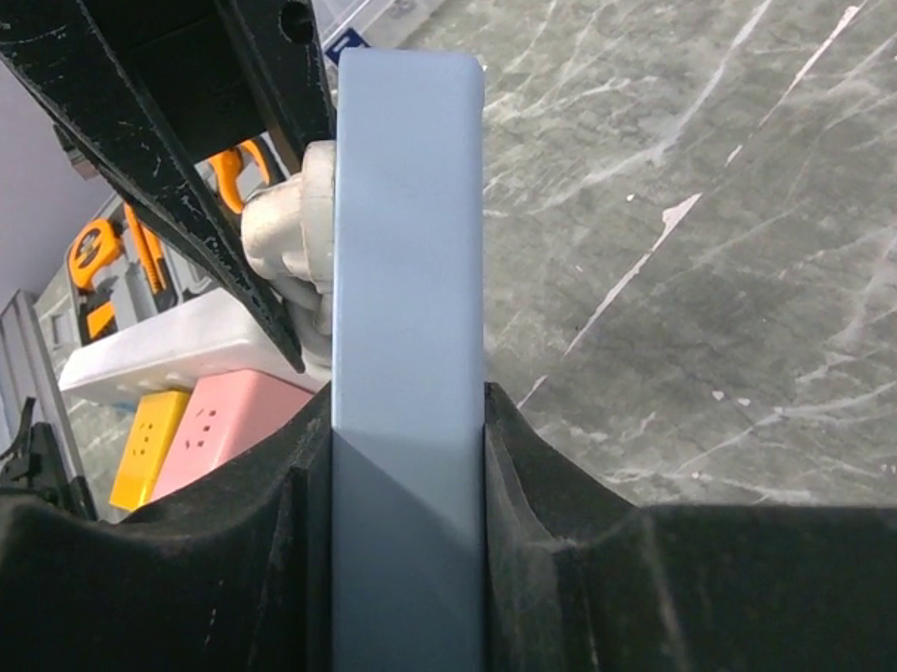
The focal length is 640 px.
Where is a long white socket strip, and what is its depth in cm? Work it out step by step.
Pixel: (410, 538)
Opposite edges: (333, 360), (482, 361)
Size in the image = √((482 - 333)² + (361 - 360)²) = 149 px
Real size ≈ 2.6 cm
Distance from the camera = focal length × real size / size in the image = 640 × 2.6 / 149 = 11.2 cm
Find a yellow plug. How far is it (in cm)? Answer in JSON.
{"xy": [161, 406], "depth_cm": 32.2}
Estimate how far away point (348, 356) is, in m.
0.11
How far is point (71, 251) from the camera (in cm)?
59.2
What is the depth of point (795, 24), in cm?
30.9
